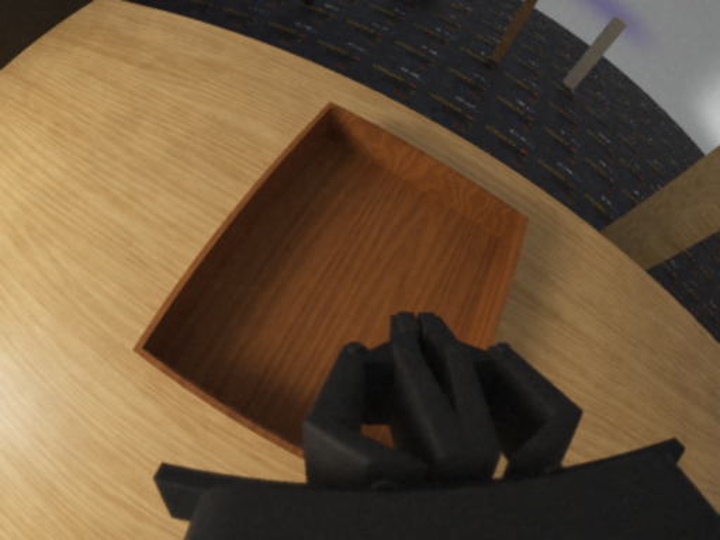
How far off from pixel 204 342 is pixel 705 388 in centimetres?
74.8

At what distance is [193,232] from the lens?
1.028 feet

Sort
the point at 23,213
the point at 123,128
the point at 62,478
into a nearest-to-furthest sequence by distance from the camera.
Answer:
the point at 62,478, the point at 23,213, the point at 123,128

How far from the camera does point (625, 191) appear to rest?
2.06 meters

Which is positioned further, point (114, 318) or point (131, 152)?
point (131, 152)

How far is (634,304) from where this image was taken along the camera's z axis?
41.6 cm

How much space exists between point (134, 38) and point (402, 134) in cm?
43.1

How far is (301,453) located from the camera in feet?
0.73

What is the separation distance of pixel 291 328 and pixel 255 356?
1.54 inches

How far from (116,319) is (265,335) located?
137mm

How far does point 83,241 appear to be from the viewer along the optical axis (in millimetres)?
282

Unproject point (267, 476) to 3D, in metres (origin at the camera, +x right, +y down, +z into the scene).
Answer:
(-0.073, 0.164, 0.252)

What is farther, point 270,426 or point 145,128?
point 145,128

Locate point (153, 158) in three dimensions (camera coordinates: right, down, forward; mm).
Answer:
(-218, -118, 332)

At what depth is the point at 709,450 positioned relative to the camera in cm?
36.1

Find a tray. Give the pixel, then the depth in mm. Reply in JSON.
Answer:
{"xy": [331, 273], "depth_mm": 327}

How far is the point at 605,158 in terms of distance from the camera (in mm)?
2146

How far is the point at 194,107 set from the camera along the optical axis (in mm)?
367
